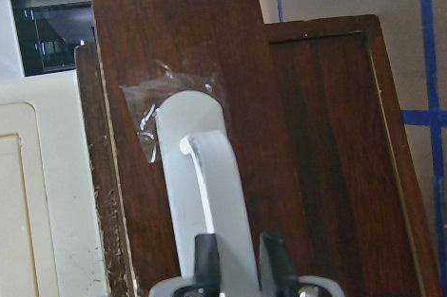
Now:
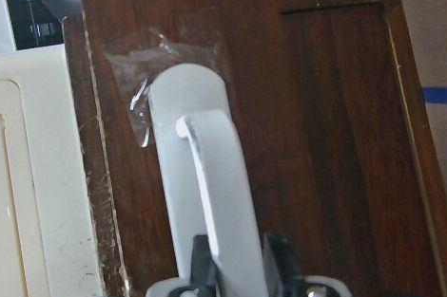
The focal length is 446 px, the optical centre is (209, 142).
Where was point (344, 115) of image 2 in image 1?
[330, 135]
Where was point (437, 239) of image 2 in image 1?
[416, 250]
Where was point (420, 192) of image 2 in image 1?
[401, 206]
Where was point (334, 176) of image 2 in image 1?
[321, 192]
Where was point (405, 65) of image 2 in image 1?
[386, 90]
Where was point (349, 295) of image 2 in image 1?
on the gripper
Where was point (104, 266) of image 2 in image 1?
[110, 272]
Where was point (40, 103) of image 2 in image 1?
[53, 124]
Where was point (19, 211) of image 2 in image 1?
[33, 222]
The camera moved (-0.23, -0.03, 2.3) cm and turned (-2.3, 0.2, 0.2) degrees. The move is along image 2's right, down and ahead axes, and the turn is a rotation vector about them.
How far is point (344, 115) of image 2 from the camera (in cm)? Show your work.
In image 1: (330, 135)
Lens distortion: small
Without the rotation = (330, 135) rotated by (2.3, -0.2, -0.2) degrees = (328, 117)
Parallax in x = 328 − 344 = -16 px
Pixels from centre = 328 − 209 = 119 px
Depth = (focal length × move right − pixels from centre × move ahead) / parallax = (446 × (-0.23) − 119 × 2.3) / (-16) = (-102.58 − 273.7) / (-16) = -376.28 / (-16) = 23.5 cm
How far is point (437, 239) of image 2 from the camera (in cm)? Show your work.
In image 1: (416, 250)
Lens distortion: small
Without the rotation = (416, 250) rotated by (2.3, -0.2, -0.2) degrees = (413, 230)
Parallax in x = 413 − 437 = -24 px
Pixels from centre = 413 − 209 = 204 px
Depth = (focal length × move right − pixels from centre × move ahead) / parallax = (446 × (-0.23) − 204 × 2.3) / (-24) = (-102.58 − 469.2) / (-24) = -571.78 / (-24) = 23.8 cm
